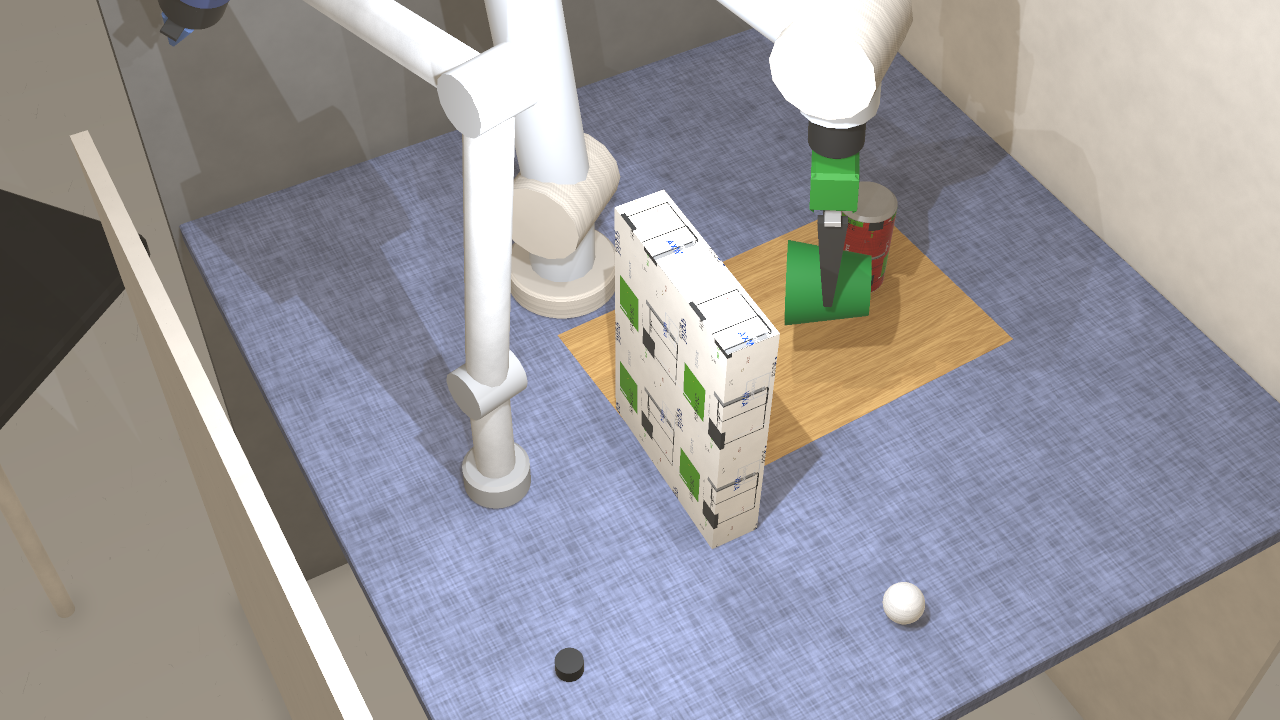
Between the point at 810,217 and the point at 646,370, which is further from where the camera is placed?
the point at 810,217

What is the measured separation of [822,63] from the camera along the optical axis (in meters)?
1.27

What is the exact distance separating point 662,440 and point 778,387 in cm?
18.5

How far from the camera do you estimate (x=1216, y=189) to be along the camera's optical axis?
1.58 m

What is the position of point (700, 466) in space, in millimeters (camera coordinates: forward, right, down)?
(1416, 58, 102)

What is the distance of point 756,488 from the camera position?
1434 millimetres

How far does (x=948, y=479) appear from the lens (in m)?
1.53

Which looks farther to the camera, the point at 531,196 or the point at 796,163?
the point at 796,163

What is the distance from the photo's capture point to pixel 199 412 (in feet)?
4.55

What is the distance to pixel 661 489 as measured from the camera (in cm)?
152.3

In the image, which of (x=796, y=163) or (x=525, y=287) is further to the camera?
(x=796, y=163)

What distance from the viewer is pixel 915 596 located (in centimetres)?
139.8

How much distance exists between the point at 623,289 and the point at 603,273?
248 mm

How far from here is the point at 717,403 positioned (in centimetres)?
131.6

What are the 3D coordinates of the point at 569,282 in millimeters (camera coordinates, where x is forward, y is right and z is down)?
(1668, -79, -87)

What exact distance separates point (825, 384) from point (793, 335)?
7.8 cm

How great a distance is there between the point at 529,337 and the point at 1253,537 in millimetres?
785
